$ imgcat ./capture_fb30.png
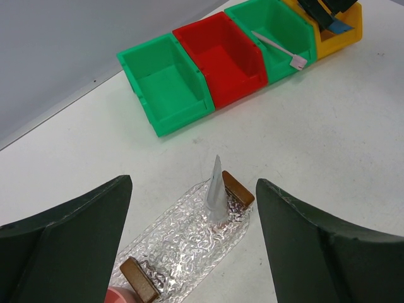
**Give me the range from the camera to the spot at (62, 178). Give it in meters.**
0.456 meters

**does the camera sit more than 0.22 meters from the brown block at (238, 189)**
yep

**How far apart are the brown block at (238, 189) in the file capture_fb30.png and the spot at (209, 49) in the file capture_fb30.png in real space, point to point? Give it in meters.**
0.374 meters

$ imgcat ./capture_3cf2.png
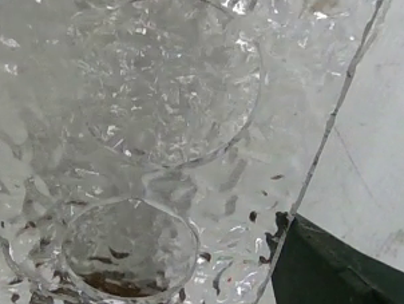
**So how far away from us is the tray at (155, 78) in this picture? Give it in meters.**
0.108 meters

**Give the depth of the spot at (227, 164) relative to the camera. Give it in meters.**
0.120 meters

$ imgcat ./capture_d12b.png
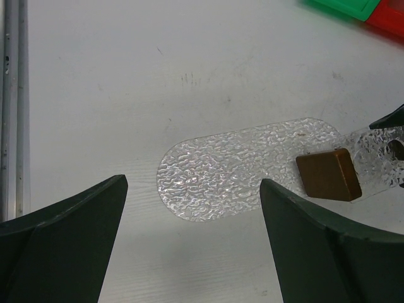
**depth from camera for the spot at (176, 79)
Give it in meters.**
0.378 meters

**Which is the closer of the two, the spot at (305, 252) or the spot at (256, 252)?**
the spot at (305, 252)

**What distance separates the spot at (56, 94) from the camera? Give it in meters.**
0.353 meters

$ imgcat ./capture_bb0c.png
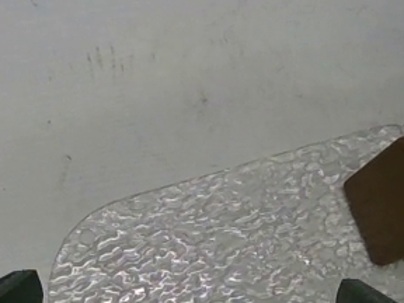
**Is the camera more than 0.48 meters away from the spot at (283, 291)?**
nope

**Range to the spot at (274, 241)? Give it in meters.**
0.341 meters

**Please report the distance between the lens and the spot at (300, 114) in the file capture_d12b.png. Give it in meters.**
0.389 meters

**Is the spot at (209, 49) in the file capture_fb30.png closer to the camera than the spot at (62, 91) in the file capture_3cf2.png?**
nope

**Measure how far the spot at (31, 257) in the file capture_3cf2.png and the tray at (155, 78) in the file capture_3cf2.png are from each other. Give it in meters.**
0.058 meters

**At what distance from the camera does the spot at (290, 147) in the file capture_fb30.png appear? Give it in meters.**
0.455 meters

